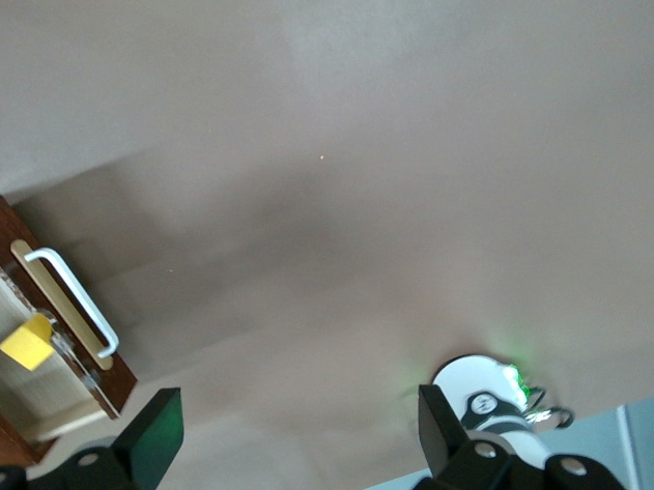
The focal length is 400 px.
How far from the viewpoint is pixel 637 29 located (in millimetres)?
576

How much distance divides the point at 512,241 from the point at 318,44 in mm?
449

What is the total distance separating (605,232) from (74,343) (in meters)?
0.845

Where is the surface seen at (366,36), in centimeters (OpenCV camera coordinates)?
(5.6, -29.5, 56.6)

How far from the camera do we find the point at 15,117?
58.2 cm

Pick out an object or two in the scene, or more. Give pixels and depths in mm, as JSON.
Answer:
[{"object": "block", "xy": [27, 342], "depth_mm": 516}]

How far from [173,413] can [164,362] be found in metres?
0.671

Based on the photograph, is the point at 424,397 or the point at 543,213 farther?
the point at 543,213

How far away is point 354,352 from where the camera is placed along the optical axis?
752 millimetres

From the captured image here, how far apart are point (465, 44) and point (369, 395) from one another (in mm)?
636

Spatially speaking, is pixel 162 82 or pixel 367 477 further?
pixel 367 477

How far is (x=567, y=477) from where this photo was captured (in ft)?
0.301

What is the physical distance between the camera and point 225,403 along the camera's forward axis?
30.82 inches

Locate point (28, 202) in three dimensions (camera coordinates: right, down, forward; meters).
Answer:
(-0.470, -0.067, 0.626)

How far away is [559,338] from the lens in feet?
2.497

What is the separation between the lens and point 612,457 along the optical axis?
3.181ft

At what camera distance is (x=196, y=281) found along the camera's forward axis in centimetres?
68.8

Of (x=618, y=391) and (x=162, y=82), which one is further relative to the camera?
(x=618, y=391)
